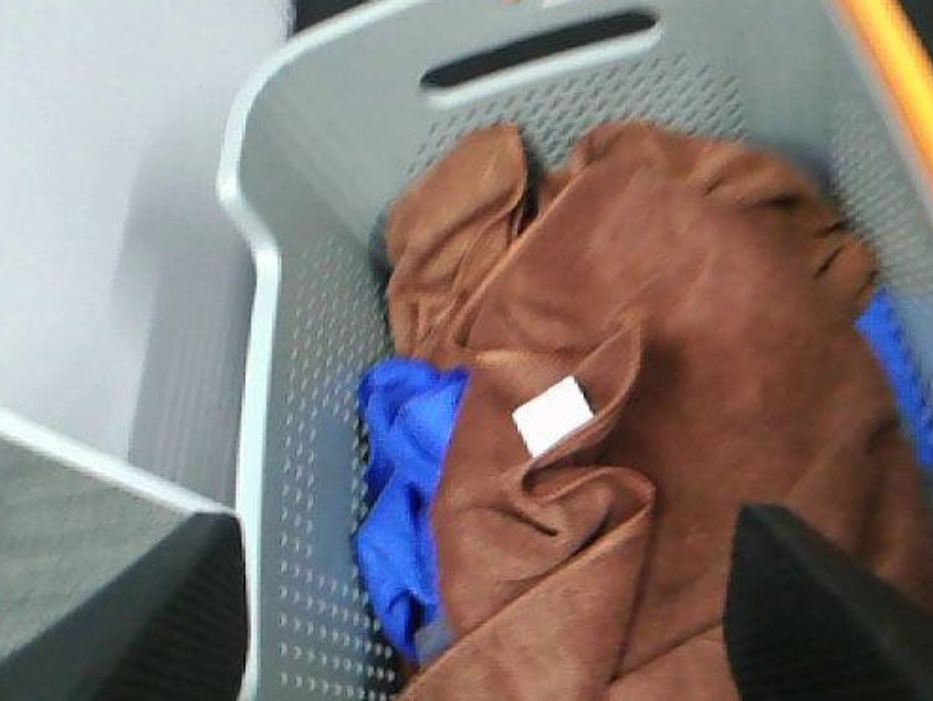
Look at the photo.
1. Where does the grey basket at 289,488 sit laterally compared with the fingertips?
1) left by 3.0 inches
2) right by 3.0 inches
1) left by 3.0 inches
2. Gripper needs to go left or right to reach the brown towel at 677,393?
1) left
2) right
2) right
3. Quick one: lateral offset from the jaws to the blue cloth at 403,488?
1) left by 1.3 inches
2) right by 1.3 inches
1) left by 1.3 inches
